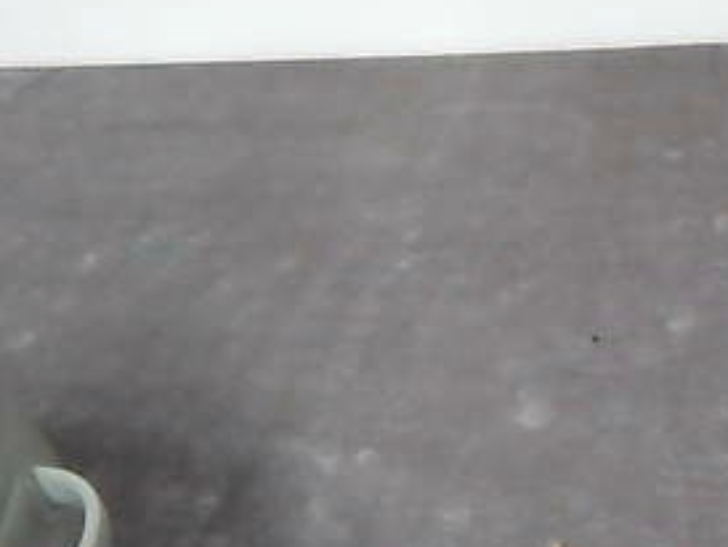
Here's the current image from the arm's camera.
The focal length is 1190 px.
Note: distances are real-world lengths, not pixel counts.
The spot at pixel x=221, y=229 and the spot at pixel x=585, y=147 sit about 0.21 m from each other.
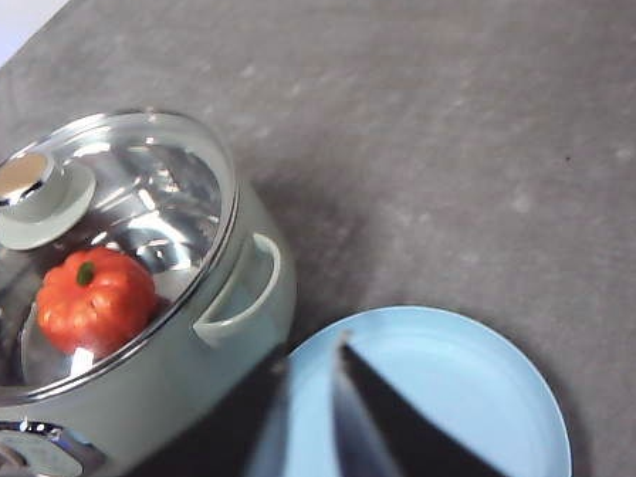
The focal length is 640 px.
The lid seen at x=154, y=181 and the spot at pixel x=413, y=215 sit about 0.21 m from each other.
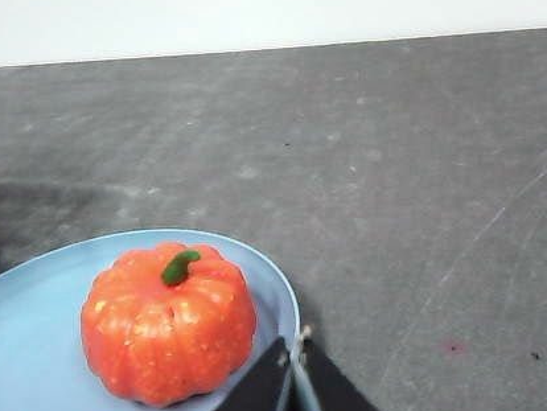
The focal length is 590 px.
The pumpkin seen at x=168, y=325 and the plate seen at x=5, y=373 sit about 0.12 m from each other.
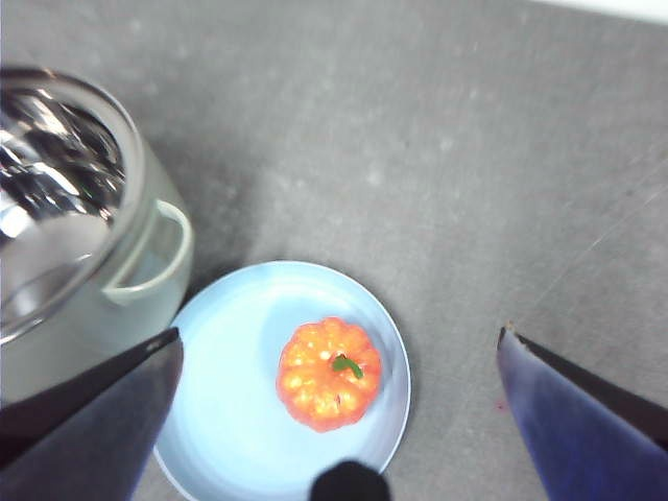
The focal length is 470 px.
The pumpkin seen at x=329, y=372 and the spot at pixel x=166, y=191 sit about 0.17 m from each other.
